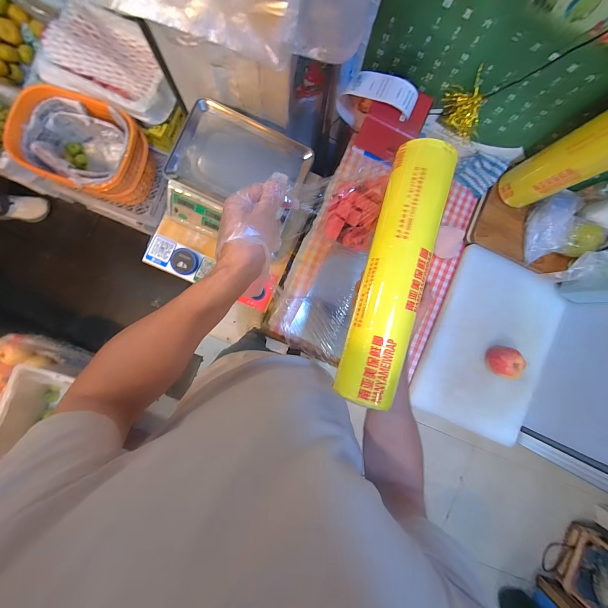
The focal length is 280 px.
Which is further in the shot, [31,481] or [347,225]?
[347,225]

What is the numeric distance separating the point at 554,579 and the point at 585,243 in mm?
2047

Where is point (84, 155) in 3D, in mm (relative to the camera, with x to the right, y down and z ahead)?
(-871, -589, 1099)

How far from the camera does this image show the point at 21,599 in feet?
0.432

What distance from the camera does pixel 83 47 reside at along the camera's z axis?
0.898m

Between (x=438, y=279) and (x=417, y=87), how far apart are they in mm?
447

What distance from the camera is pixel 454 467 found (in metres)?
1.618

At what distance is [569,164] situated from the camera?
561mm

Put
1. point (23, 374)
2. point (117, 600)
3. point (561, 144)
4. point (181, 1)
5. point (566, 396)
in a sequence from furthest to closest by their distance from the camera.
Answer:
1. point (23, 374)
2. point (566, 396)
3. point (561, 144)
4. point (181, 1)
5. point (117, 600)

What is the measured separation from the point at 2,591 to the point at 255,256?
11.08 inches

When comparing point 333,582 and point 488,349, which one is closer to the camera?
point 333,582

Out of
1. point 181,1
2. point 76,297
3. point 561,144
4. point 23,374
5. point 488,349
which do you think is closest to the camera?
point 181,1

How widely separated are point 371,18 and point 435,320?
2.156ft

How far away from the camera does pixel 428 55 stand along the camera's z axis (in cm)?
55.5

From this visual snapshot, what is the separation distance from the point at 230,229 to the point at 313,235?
410 mm

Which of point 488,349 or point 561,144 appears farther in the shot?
point 488,349

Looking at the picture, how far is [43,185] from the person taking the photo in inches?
45.31

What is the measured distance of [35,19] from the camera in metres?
1.125

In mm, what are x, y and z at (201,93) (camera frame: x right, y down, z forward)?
(-264, -544, 716)

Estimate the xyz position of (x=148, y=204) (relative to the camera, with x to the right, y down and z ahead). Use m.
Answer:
(-0.647, -0.416, 1.154)

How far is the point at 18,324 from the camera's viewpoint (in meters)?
1.394

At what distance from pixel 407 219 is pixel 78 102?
3.966ft

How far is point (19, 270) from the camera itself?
56.43 inches
